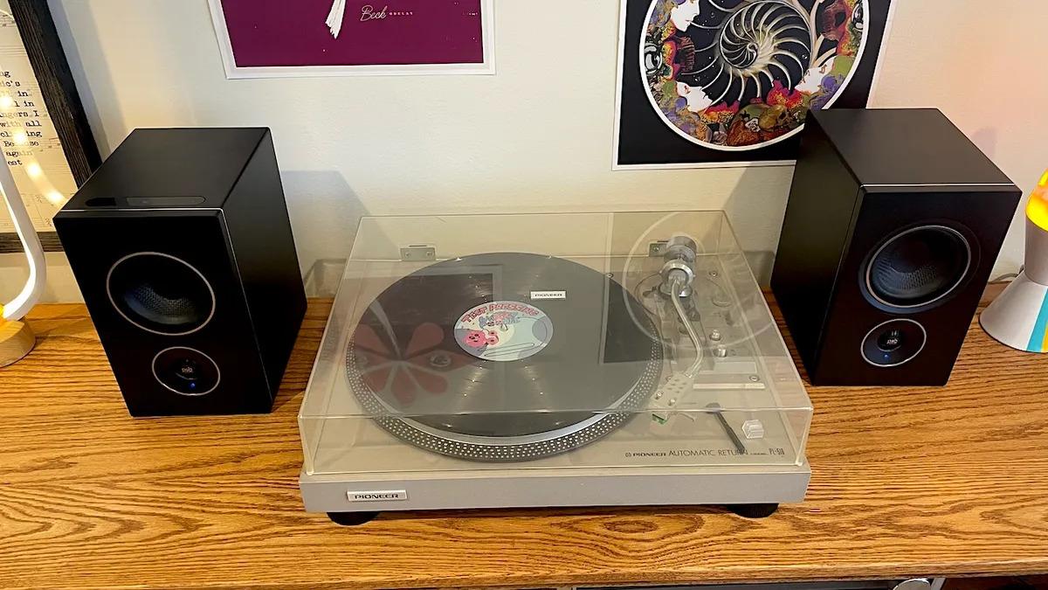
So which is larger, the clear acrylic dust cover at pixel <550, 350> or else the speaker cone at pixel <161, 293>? the clear acrylic dust cover
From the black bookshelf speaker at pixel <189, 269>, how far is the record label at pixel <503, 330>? 12 inches
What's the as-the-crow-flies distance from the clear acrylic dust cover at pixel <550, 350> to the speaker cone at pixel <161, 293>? 15 inches
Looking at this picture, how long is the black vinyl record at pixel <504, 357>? 12 inches
